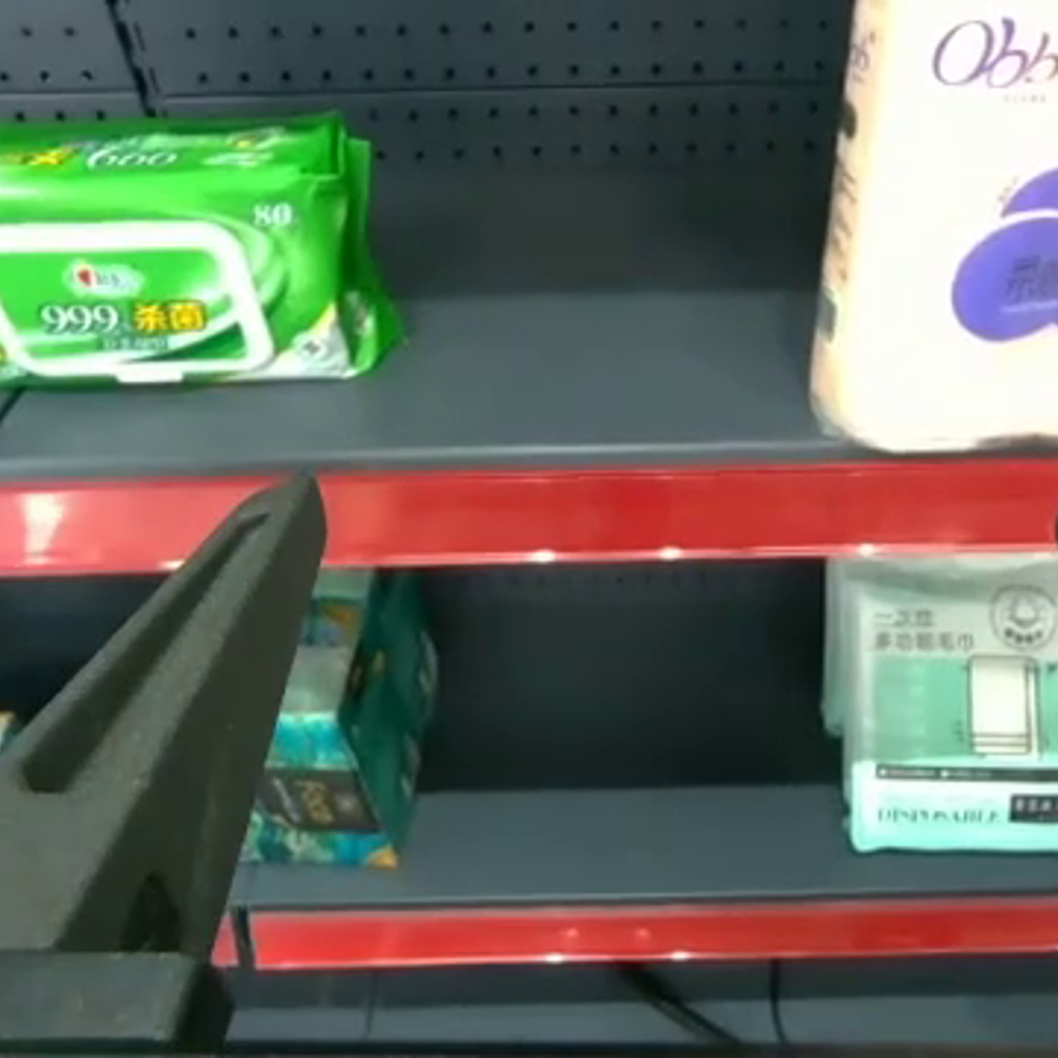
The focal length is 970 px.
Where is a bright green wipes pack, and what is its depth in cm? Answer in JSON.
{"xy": [113, 251], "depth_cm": 38.2}
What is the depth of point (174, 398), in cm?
43.1
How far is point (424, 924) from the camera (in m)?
0.660
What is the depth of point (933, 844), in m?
0.688
